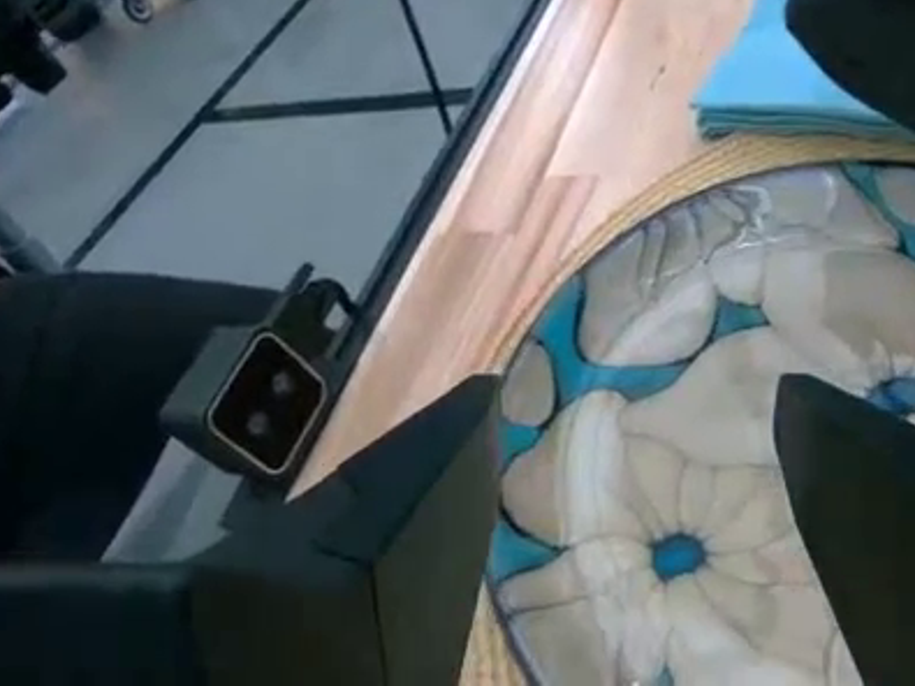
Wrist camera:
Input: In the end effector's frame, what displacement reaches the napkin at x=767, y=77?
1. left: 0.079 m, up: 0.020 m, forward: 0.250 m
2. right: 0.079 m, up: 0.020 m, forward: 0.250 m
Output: 2
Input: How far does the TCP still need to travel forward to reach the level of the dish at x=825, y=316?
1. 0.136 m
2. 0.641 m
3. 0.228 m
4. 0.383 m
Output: 1
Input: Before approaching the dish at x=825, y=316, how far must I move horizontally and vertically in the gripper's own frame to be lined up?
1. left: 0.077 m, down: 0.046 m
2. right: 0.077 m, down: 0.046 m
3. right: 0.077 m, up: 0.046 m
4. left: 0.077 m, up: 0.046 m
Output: 2
